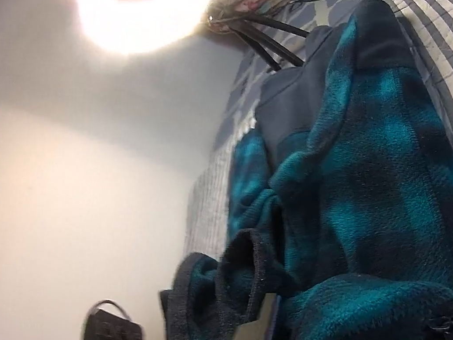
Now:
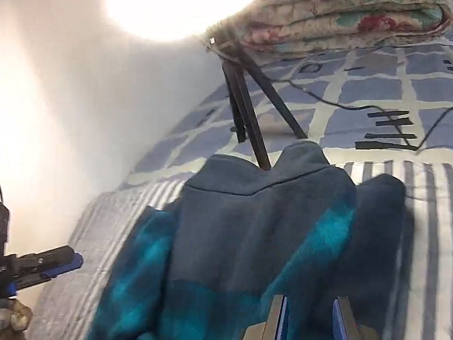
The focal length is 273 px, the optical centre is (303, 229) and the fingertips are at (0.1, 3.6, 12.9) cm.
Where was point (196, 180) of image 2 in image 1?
[261, 102]
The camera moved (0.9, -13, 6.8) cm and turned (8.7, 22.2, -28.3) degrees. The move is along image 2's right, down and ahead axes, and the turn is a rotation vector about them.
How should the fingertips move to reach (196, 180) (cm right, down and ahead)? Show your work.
Match in image 1: (261, 102)
Lens distortion: too large to triangulate
Estimated depth ≈ 32.7 cm
Right of the camera ≈ -13.7 cm
Down from the camera ≈ -6.3 cm
From the fingertips = (right, down, depth) - fingertips = (-13.7, -6.3, 32.7) - (0.1, 3.6, 12.9) = (-13.8, -9.9, 19.8) cm
Would the fingertips close on that exact spot? no
